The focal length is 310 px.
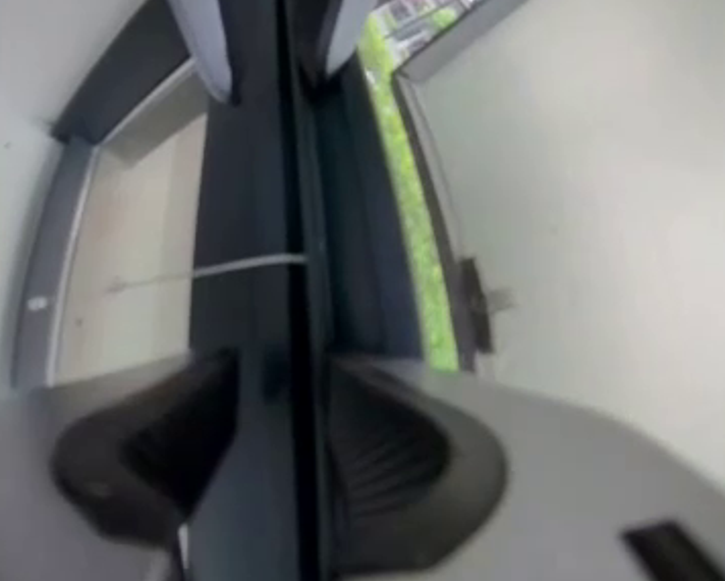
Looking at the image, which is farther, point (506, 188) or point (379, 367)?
point (506, 188)

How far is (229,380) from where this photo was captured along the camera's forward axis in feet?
0.347

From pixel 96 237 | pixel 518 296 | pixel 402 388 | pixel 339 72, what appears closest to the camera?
pixel 402 388

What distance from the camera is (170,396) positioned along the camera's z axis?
7.1 centimetres

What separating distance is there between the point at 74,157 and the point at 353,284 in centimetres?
77.5

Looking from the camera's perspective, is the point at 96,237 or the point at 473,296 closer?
the point at 473,296

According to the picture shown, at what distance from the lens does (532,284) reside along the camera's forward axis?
36.8 centimetres

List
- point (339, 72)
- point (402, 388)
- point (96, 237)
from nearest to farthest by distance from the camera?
1. point (402, 388)
2. point (339, 72)
3. point (96, 237)

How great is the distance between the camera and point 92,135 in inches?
18.46

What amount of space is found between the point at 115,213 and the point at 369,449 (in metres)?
0.801

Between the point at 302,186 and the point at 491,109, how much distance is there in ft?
1.312

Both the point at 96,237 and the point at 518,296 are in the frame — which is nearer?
the point at 518,296

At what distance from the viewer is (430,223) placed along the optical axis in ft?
1.413

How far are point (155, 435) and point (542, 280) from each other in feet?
1.299

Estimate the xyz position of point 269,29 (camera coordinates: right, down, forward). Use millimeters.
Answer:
(-49, -160, 139)

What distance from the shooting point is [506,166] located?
0.386 meters

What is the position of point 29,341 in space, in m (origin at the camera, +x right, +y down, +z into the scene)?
(-0.605, 0.150, 0.383)

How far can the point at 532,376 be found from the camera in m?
0.366

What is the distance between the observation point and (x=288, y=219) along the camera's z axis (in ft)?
0.412

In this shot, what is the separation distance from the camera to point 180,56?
34.9cm

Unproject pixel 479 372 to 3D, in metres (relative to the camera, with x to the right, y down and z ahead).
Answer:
(0.139, 0.099, 0.384)

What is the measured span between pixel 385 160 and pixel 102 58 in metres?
0.608
